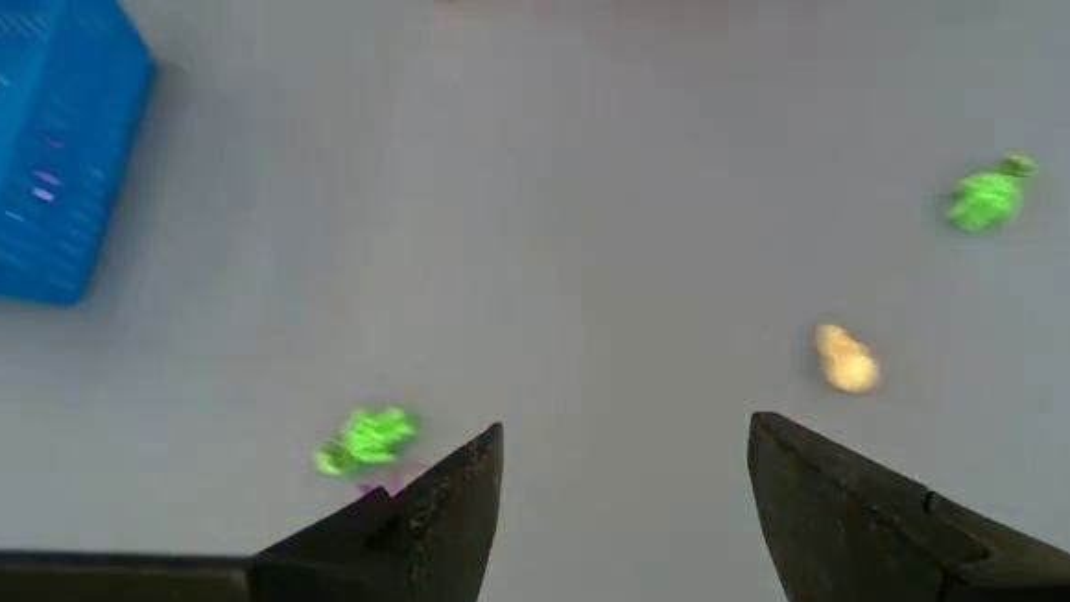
Looking through the camera, the skull at (847, 361) is about 21 cm away.
The object referred to as the skull at (847, 361) is roughly 3 cm long.
